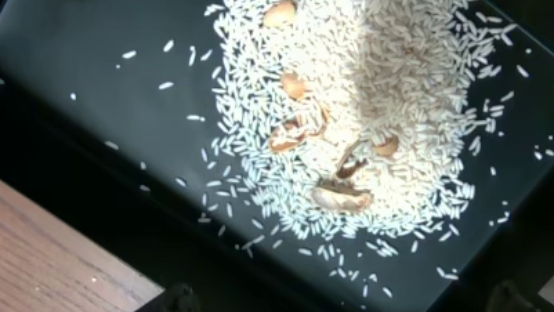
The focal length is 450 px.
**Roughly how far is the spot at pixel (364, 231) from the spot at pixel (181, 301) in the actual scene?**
about 14 centimeters

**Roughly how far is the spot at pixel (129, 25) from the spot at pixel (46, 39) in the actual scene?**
about 4 centimeters

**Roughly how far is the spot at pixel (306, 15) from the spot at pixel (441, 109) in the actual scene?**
about 7 centimeters

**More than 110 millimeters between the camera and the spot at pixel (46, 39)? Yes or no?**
yes

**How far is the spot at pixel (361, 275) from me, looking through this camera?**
about 22 centimeters

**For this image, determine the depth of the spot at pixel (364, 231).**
about 21 centimeters

